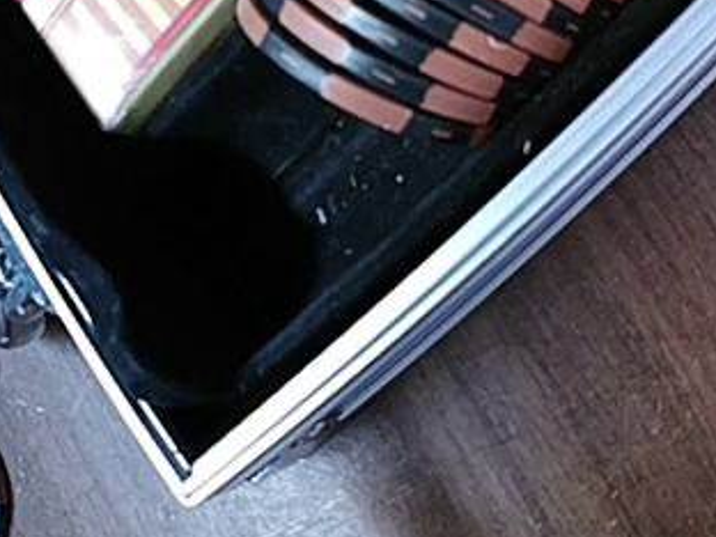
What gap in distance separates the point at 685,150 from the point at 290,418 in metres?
0.070

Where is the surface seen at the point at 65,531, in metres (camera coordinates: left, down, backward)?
(0.062, 0.057, -0.153)

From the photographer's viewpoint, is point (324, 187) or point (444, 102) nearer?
point (444, 102)

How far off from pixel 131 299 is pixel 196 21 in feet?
0.144

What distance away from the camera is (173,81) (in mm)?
120

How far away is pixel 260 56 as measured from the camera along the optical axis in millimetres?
120

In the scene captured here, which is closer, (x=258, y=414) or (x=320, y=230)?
(x=258, y=414)

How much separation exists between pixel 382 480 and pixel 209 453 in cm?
3.6

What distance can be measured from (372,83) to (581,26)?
0.026 meters

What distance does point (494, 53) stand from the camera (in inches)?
3.39

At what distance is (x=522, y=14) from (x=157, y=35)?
0.197 feet

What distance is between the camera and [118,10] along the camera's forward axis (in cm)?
11.9

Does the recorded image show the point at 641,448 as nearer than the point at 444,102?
No

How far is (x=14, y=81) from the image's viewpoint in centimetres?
12.3

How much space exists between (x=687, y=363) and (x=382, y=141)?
0.193ft

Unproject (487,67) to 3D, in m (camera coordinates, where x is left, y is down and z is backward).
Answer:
(-0.015, -0.023, -0.088)

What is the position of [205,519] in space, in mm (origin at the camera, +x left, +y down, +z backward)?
(28, 47, -140)

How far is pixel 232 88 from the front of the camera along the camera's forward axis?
0.122 metres

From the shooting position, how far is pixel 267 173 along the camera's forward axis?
130mm

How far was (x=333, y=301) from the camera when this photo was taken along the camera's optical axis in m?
0.103

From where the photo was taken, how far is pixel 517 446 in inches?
4.68
